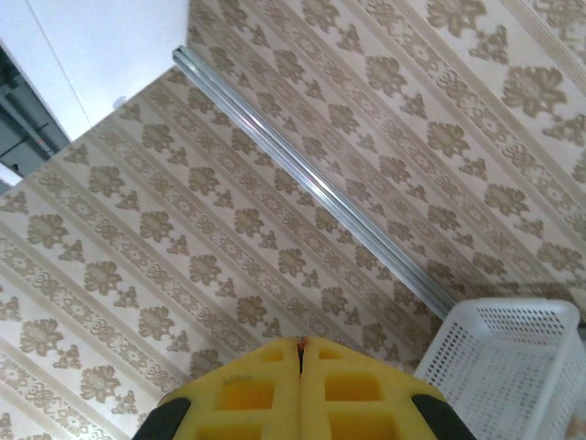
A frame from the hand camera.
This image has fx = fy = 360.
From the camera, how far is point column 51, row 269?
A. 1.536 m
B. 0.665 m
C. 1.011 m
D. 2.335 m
B
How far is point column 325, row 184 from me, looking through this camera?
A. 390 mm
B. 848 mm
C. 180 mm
B
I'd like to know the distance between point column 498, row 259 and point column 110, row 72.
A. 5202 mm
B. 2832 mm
B
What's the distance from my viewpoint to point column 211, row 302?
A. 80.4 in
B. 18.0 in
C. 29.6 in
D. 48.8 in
C
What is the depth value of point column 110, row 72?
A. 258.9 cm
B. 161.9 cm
A
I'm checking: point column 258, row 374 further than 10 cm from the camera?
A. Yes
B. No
B
